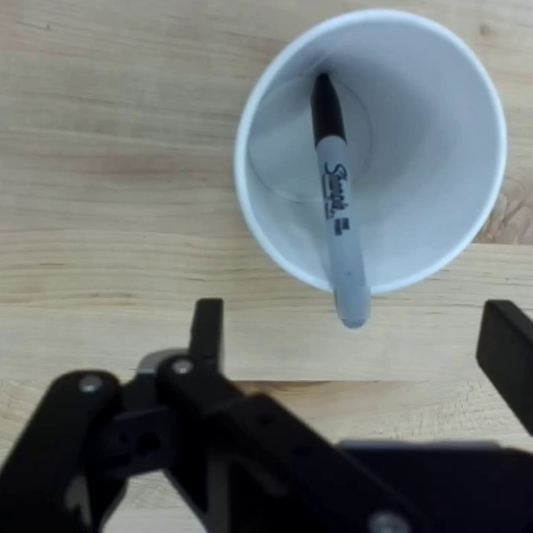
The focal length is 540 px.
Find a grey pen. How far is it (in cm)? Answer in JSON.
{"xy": [348, 275], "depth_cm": 17.4}
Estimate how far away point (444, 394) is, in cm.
33.2
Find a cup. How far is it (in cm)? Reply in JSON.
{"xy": [420, 102], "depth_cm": 20.9}
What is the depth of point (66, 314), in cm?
28.7
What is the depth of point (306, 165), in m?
0.273
